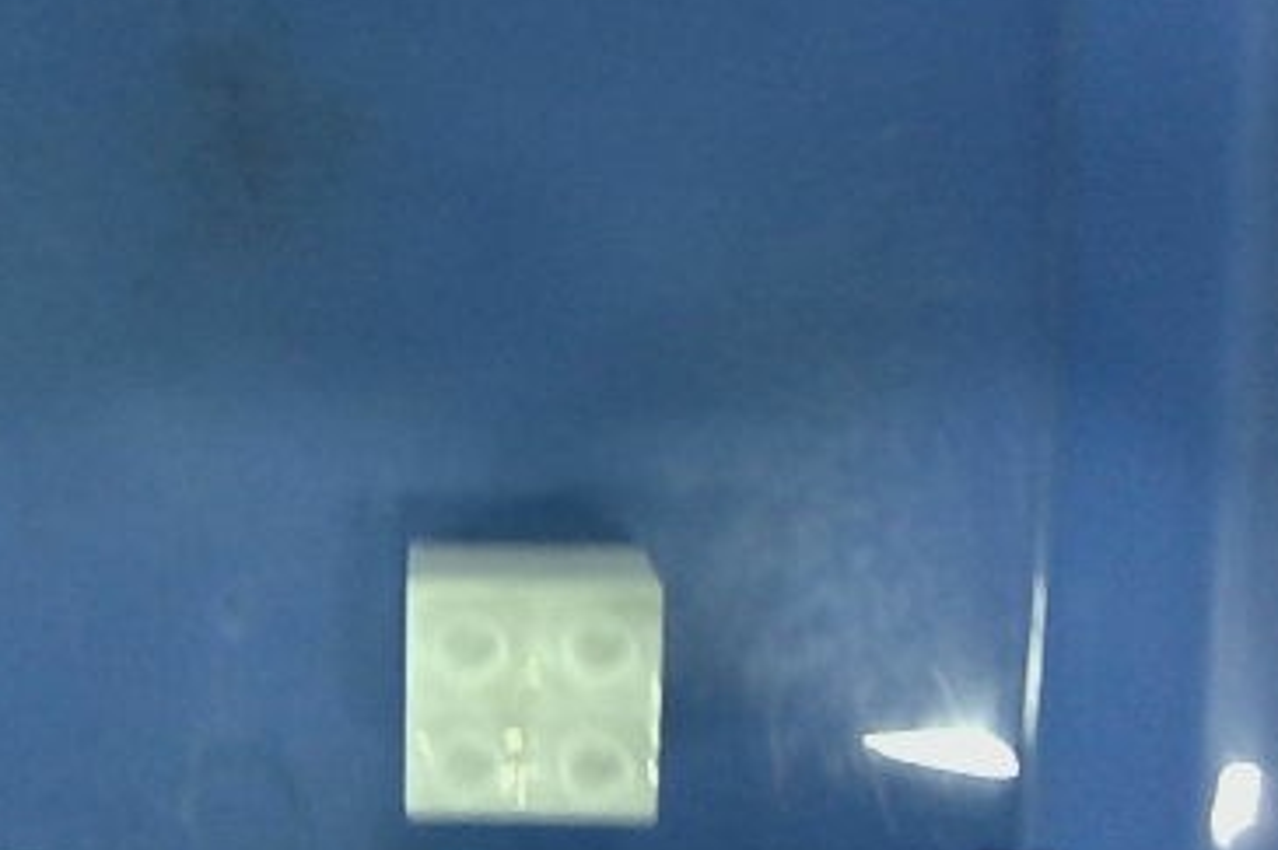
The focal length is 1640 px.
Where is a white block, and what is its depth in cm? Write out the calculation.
Location: (537, 641)
Endpoints: (530, 818), (535, 546)
Size in pixels = sqrt((535 - 530)**2 + (818 - 546)**2) = 272 px
Physical size ~ 3.4 cm
Distance from the camera = focal length * physical size / size in pixels = 1640 * 3.4 / 272 = 20.5 cm
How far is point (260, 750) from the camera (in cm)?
21.6
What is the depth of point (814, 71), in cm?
19.6
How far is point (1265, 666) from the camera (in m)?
0.19
